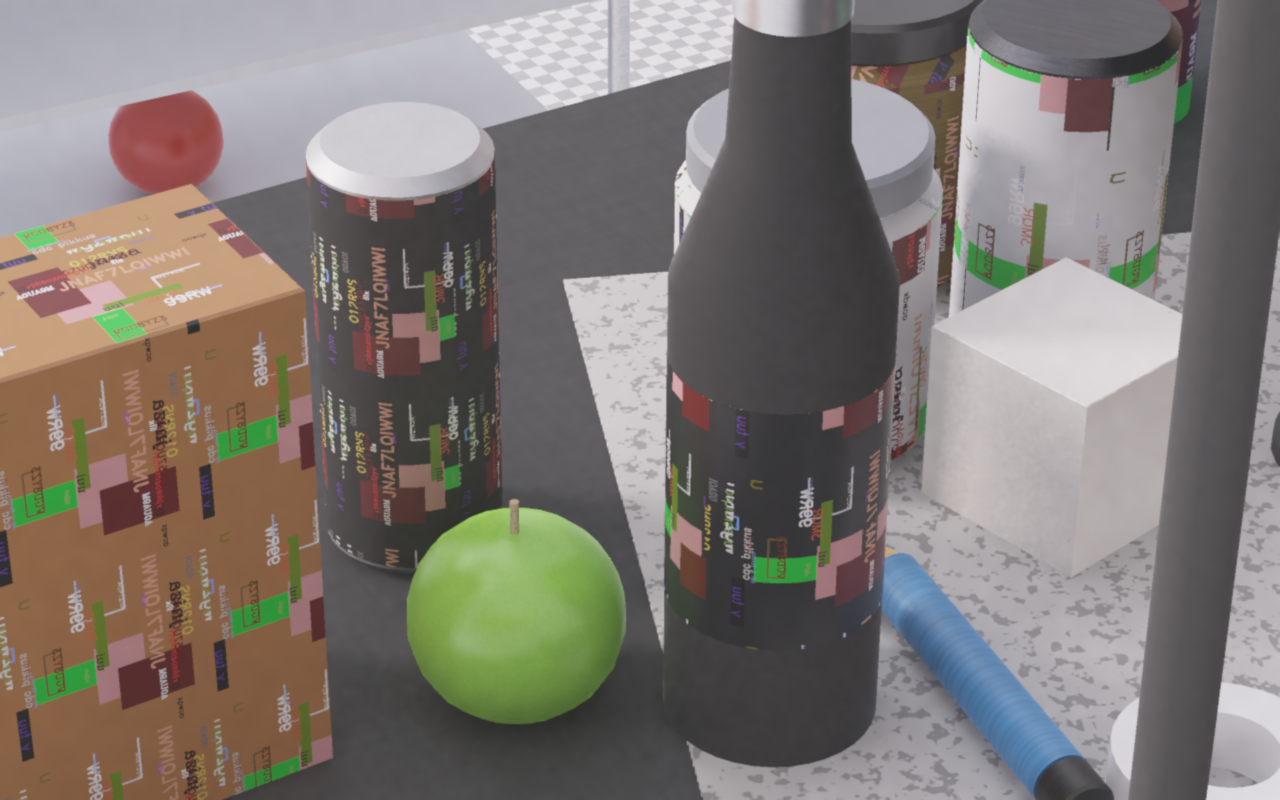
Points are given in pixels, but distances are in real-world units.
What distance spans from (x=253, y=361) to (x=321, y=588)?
77 mm

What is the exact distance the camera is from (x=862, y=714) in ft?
2.912

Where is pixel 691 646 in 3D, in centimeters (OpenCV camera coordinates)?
(1.4, 6.7, 87.1)

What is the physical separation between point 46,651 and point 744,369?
19.0cm

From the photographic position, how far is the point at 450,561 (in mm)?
875

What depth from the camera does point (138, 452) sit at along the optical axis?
2.620ft

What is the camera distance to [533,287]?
1.099m

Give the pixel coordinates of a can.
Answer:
(405,327)

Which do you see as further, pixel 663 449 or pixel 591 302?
pixel 591 302

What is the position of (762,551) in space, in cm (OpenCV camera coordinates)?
(3.2, 4.0, 84.2)

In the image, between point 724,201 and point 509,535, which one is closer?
point 724,201

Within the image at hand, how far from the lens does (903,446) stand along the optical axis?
99.9 centimetres

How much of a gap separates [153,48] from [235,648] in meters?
1.237

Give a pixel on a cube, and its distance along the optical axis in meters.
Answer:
(1053, 414), 0.935 meters

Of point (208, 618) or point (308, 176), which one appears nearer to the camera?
point (208, 618)

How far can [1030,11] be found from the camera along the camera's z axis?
100.0cm

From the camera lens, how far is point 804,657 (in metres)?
0.862

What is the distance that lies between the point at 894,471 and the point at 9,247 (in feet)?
1.011

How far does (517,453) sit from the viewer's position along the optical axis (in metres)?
1.013
